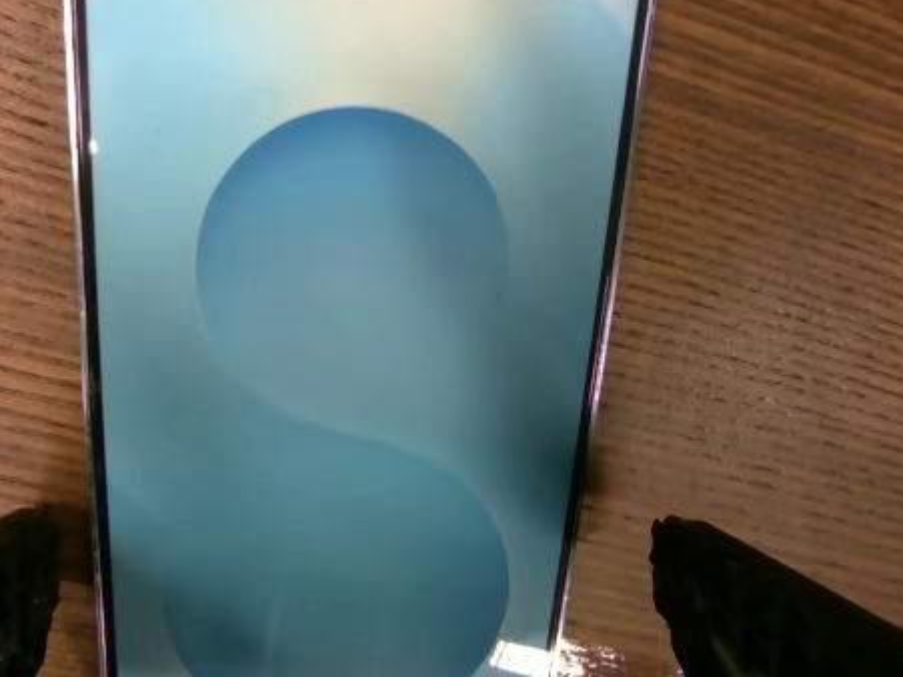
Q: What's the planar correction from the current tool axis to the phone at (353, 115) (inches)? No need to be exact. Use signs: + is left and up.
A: 0, 2
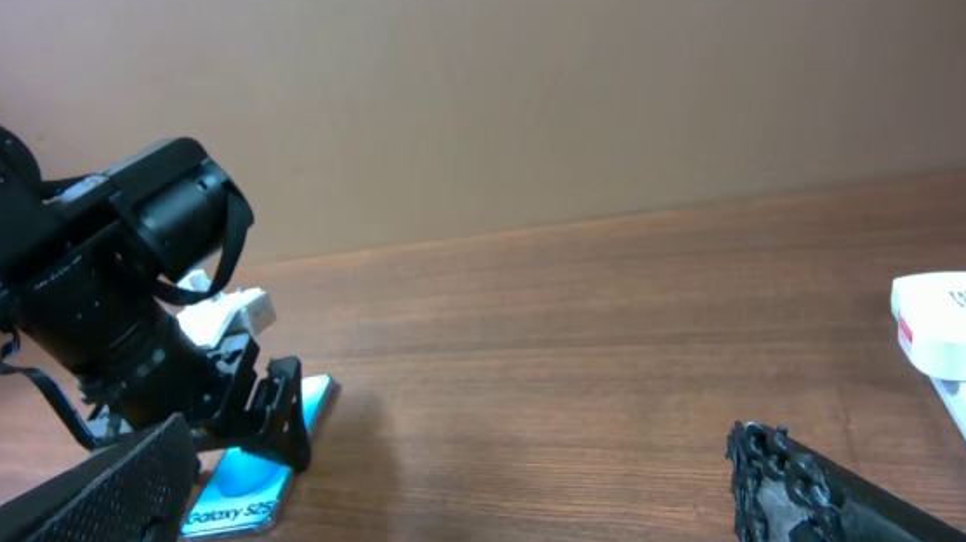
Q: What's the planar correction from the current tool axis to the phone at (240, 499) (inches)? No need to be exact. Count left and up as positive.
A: 6, -9
